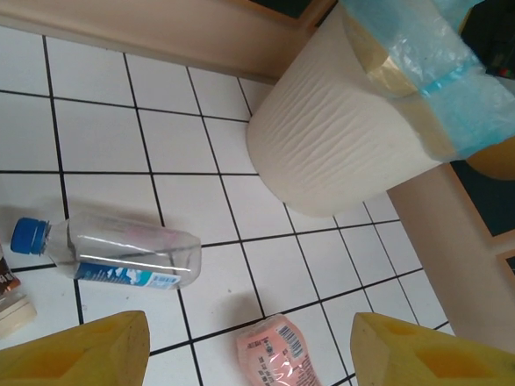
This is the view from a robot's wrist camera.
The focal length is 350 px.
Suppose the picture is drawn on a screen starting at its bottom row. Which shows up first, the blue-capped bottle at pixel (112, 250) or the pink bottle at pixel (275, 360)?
the pink bottle
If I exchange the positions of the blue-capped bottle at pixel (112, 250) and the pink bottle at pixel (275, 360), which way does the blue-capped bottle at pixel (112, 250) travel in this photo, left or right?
right
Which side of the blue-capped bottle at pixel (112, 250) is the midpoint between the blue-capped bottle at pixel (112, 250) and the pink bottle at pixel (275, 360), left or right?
right
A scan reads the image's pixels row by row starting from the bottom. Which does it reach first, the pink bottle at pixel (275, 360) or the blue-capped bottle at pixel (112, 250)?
the pink bottle
